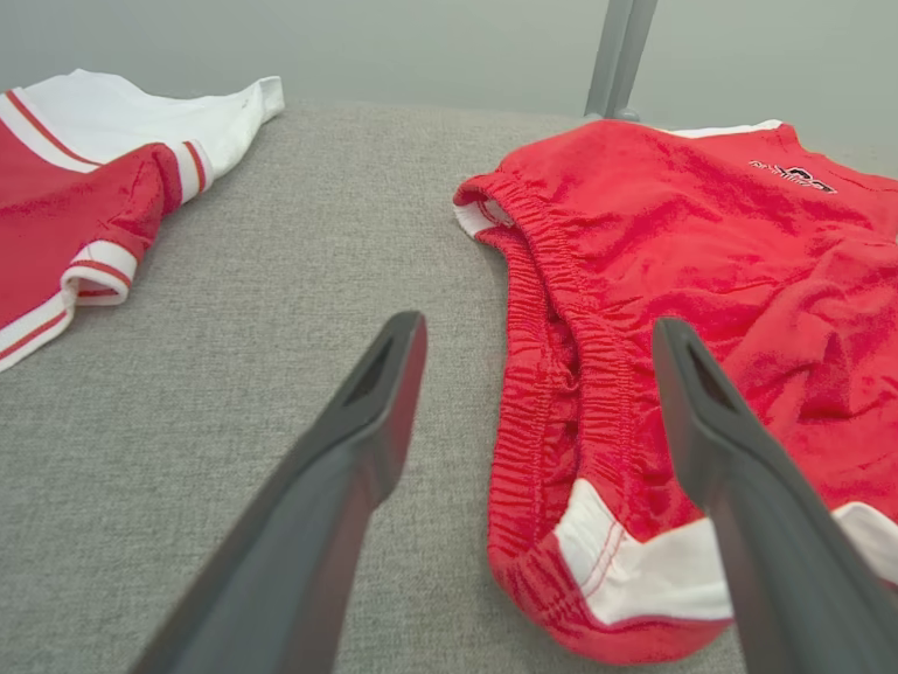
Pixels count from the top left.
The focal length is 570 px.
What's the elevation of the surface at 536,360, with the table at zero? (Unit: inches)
approximately 0.7 in
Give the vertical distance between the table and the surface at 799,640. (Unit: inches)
approximately 4.2 in
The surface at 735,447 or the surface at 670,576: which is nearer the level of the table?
the surface at 670,576
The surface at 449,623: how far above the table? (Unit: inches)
approximately 0.0 in
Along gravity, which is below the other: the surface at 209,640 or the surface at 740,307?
the surface at 740,307
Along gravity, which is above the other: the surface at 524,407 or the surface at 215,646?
the surface at 215,646
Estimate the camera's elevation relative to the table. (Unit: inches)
approximately 6.5 in
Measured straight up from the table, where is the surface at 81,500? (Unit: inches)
approximately 0.0 in
